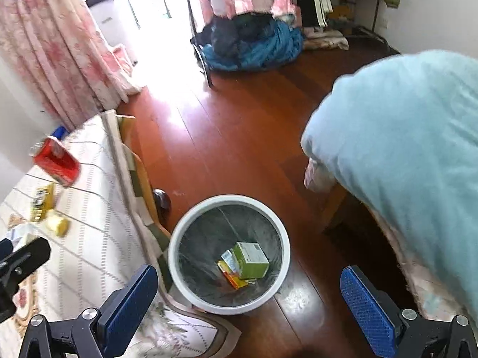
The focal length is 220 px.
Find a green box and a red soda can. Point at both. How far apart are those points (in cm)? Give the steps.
Green box: at (253, 263), depth ≈ 53.7 cm
Red soda can: at (63, 163), depth ≈ 29.7 cm
Gap across the image ≈ 41.6 cm
Depth gap = 53.7 − 29.7 = 24.0 cm
Distance = √(gap across the image² + depth gap²) = √(41.6² + 24.0²) = 48.0 cm
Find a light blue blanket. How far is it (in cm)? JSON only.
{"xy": [429, 137], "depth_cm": 18.8}
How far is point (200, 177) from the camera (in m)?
0.831
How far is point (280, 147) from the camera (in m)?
0.842
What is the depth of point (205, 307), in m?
0.375
